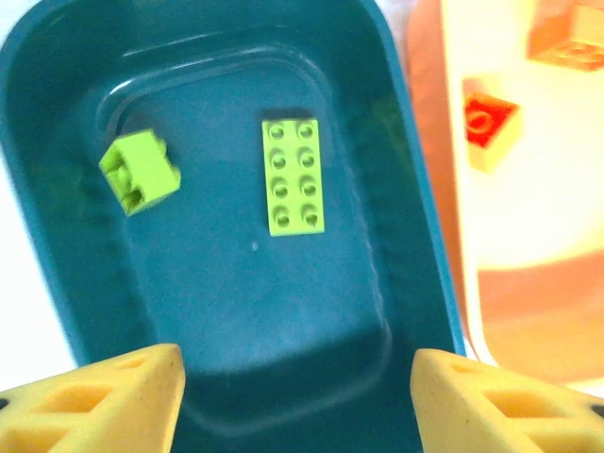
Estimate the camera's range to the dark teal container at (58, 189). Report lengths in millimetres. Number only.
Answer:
161
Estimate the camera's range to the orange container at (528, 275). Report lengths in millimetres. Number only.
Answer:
246
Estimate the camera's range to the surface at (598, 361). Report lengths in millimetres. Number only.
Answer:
203
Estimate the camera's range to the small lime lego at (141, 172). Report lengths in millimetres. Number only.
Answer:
177
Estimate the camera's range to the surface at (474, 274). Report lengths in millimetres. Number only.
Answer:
171
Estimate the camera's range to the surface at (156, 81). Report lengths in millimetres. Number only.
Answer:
200
